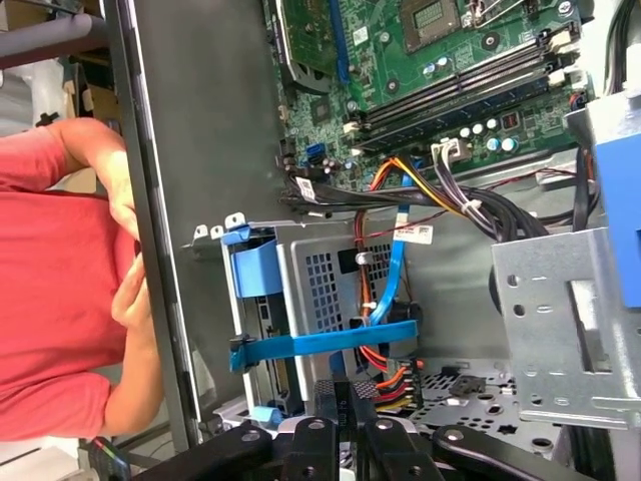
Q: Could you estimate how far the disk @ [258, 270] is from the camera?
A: around 219 mm
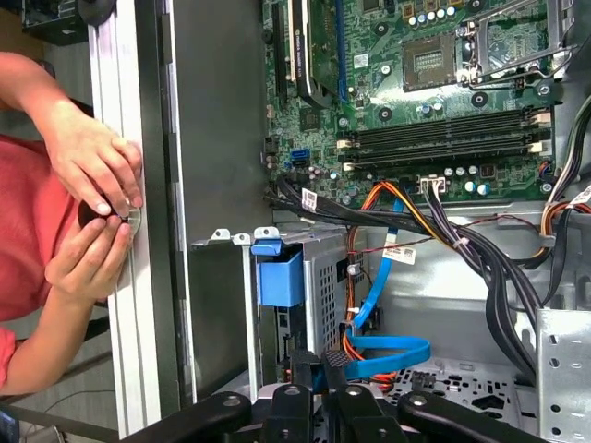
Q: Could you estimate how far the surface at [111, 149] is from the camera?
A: around 457 mm
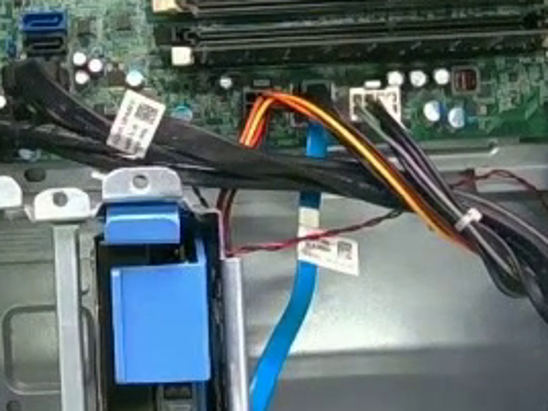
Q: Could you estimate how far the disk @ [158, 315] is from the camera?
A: around 178 mm
